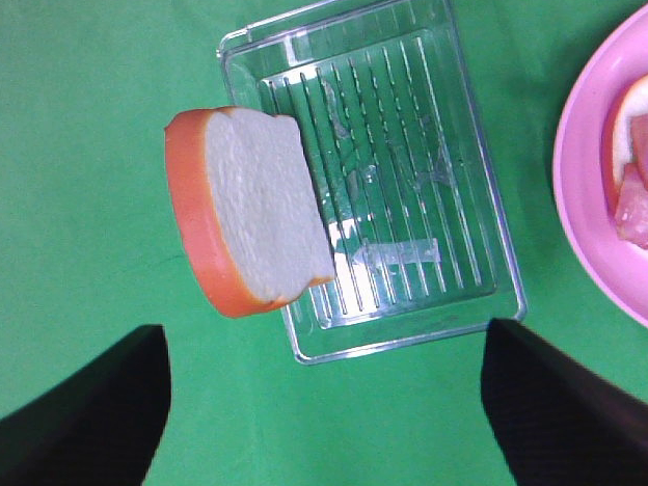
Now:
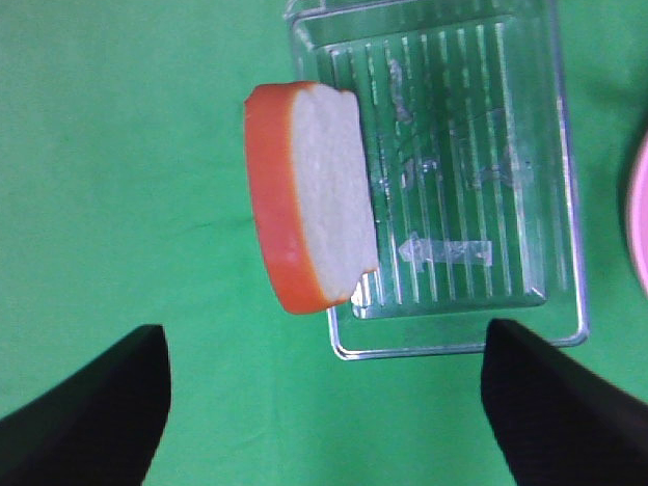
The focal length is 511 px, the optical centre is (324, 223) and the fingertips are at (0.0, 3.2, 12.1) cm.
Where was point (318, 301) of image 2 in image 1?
[247, 301]
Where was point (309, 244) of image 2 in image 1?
[230, 247]
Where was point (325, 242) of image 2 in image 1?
[252, 246]
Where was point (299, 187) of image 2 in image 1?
[215, 197]
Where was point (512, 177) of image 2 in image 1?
[448, 175]
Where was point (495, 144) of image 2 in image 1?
[429, 148]
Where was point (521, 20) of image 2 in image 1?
[436, 32]
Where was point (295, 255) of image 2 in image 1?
[218, 260]
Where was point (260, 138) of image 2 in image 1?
[177, 158]
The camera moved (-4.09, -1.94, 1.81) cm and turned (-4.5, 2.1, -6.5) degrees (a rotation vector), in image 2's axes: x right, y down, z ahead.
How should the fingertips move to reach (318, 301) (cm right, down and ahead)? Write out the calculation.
Match in image 1: (247, 301)
Lens distortion: small
Without the rotation = (247, 301) rotated by (4.5, -2.1, 6.5) degrees = (222, 251)
Shift in x = 222 − 318 = -96 px
Pixels from centre = 222 − 324 = -102 px
Depth = (focal length × move right − pixels from centre × move ahead) / shift = (511 × (-4.09) − (-102) × 1.81) / (-96) = (-2089.99 − (-184.62)) / (-96) = -1905.37 / (-96) = 19.8 cm
Right of the camera = (x − centre x) × depth / focal length = (318 − 324) × 19.8 / 511 = -0.2 cm
Down from the camera = (y − centre y) × depth / focal length = (301 − 223) × 19.8 / 511 = 3.0 cm
Offset = (right, down, depth) − fingertips = (-0.2, 3.0, 19.8) − (0.0, 3.2, 12.1) = (-0.2, -0.2, 7.7) cm
Between the fingers? no
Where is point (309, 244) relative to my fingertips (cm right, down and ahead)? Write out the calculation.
Match in image 1: (230, 247)
Lens distortion: small
Without the rotation = (230, 247) rotated by (4.5, -2.1, 6.5) degrees = (211, 195)
Shift in x = 211 − 309 = -98 px
Pixels from centre = 211 − 324 = -113 px
Depth = (focal length × move right − pixels from centre × move ahead) / shift = (511 × (-4.09) − (-113) × 1.81) / (-98) = (-2089.99 − (-204.53)) / (-98) = -1885.46 / (-98) = 19.2 cm
Right of the camera = (x − centre x) × depth / focal length = (309 − 324) × 19.2 / 511 = -0.6 cm
Down from the camera = (y − centre y) × depth / focal length = (244 − 223) × 19.2 / 511 = 0.8 cm
Offset = (right, down, depth) − fingertips = (-0.6, 0.8, 19.2) − (0.0, 3.2, 12.1) = (-0.6, -2.4, 7.1) cm
Between the fingers? no
